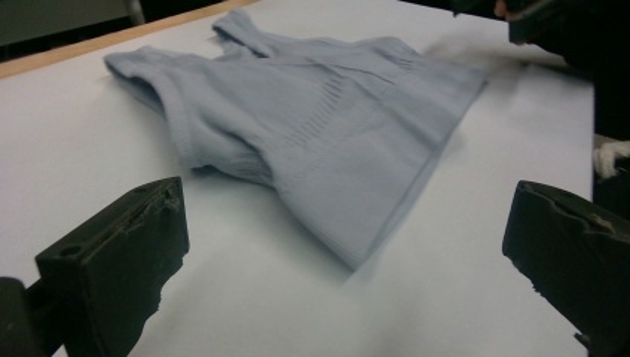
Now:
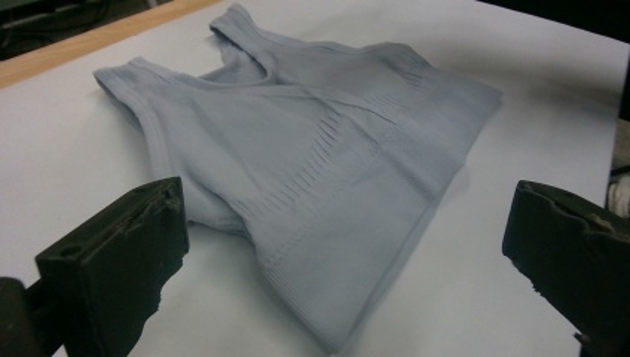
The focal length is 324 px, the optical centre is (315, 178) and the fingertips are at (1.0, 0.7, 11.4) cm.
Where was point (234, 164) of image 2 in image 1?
[246, 112]
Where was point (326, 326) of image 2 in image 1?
[346, 241]
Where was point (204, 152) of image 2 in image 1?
[217, 103]
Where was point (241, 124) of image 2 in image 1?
[251, 83]
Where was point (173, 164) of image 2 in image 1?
[188, 111]
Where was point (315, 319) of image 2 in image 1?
[335, 235]
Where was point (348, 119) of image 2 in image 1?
[350, 80]
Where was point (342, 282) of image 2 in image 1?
[357, 209]
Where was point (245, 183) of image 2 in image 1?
[259, 126]
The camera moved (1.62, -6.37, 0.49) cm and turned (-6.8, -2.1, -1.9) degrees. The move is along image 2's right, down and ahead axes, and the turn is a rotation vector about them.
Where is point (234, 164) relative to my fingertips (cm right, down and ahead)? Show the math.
Match in image 1: (246, 112)
Lens distortion: small
Corrected for the turn = (246, 112) rotated by (6.8, 2.1, 1.9) degrees = (259, 69)
Shift in y = 69 - 164 = -95 px
Pixels from centre = 69 - 178 = -109 px
Depth = (focal length · move down - pixels from centre · move ahead) / shift = (324 · (-6.37) - (-109) · 0.49) / (-95) = (-2063.88 - (-53.41)) / (-95) = -2010.47 / (-95) = 21.2 cm
Right of the camera = (x - centre x) · depth / focal length = (234 - 315) · 21.2 / 324 = -5.3 cm
Down from the camera = (y - centre y) · depth / focal length = (164 - 178) · 21.2 / 324 = -0.9 cm
Offset = (right, down, depth) - fingertips = (-5.3, -0.9, 21.2) - (1.0, 0.7, 11.4) = (-6.3, -1.6, 9.8) cm
Between the fingers? no
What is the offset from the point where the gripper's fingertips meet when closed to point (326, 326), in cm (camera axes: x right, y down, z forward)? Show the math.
Match in image 1: (346, 241)
Lens distortion: small
Corrected for the turn = (346, 241) rotated by (6.8, 2.1, 1.9) degrees = (356, 203)
Shift in y = 203 - 326 = -123 px
Pixels from centre = 203 - 178 = 25 px
Depth = (focal length · move down - pixels from centre · move ahead) / shift = (324 · (-6.37) - 25 · 0.49) / (-123) = (-2063.88 - 12.25) / (-123) = -2076.13 / (-123) = 16.9 cm
Right of the camera = (x - centre x) · depth / focal length = (326 - 315) · 16.9 / 324 = 0.6 cm
Down from the camera = (y - centre y) · depth / focal length = (326 - 178) · 16.9 / 324 = 7.7 cm
Offset = (right, down, depth) - fingertips = (0.6, 7.7, 16.9) - (1.0, 0.7, 11.4) = (-0.4, 7.0, 5.5) cm
Between the fingers? no
